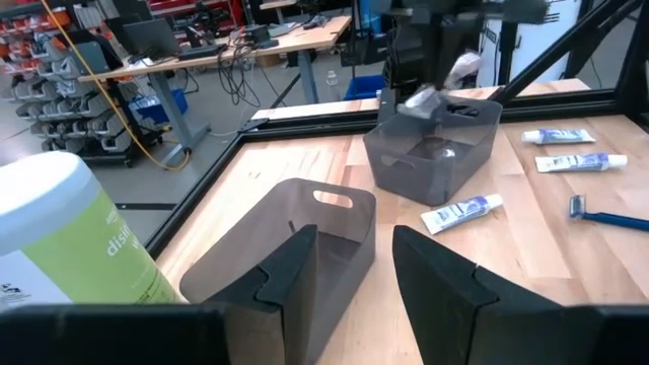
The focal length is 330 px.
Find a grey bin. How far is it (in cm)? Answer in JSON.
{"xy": [436, 162], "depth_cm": 41.3}
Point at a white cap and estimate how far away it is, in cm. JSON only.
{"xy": [619, 160], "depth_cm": 44.8}
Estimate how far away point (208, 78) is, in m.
4.72
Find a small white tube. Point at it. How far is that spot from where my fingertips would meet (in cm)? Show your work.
Where the fingertips would meet: pixel (357, 242), depth ~ 11.0 cm
Small white tube: pixel (453, 214), depth ~ 42.1 cm
Forward = object depth - fingertip depth = 42.1 - 11.0 = 31.1 cm
Right of the fingertips ~ 15.3 cm
Down from the fingertips ~ 1.8 cm
Distance = sqrt(forward**2 + right**2 + down**2) = sqrt(31.1**2 + 15.3**2 + 1.8**2) = 34.7 cm
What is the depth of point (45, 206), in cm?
23.6
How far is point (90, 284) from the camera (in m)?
0.27
